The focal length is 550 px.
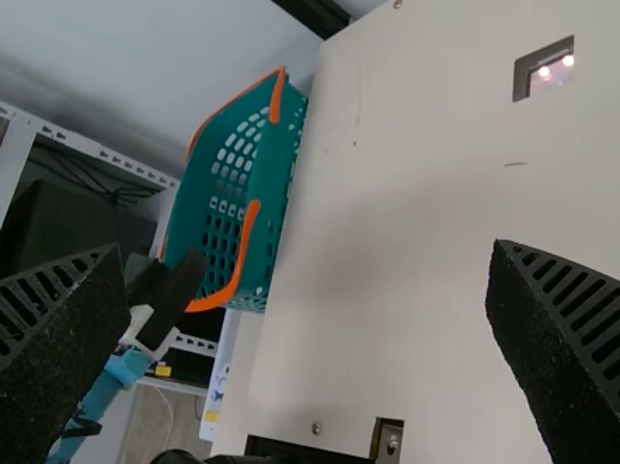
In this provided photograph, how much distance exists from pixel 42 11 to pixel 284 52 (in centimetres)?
45.0

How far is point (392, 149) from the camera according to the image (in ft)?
2.170

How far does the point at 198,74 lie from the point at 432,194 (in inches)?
29.05

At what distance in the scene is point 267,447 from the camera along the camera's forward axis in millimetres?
649

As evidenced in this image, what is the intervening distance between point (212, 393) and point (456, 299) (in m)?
0.962

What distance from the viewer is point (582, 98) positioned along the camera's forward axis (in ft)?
1.557

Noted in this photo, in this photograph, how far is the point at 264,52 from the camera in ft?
3.481

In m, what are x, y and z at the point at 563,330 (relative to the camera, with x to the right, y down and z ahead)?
(0.040, 0.016, 0.084)

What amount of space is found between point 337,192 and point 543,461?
0.419 m

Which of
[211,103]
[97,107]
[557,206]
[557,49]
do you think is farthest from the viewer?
[97,107]

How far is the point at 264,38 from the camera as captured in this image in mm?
1022

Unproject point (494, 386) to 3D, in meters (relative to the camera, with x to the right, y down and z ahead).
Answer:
(0.154, 0.128, 0.444)

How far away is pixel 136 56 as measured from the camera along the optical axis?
114.4cm

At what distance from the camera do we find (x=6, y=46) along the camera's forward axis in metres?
1.190

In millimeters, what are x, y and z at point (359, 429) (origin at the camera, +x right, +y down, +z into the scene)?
(50, 200, 545)

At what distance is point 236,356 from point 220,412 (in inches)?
3.69

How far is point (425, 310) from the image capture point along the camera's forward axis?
0.531 m

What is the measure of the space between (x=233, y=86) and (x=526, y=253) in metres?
1.141

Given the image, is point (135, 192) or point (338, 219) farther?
point (135, 192)

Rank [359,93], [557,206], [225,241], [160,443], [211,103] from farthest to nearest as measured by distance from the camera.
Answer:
1. [160,443]
2. [211,103]
3. [225,241]
4. [359,93]
5. [557,206]

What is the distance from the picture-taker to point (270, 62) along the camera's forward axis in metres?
1.085

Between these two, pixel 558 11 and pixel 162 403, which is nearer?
pixel 558 11

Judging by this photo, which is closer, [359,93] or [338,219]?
[338,219]
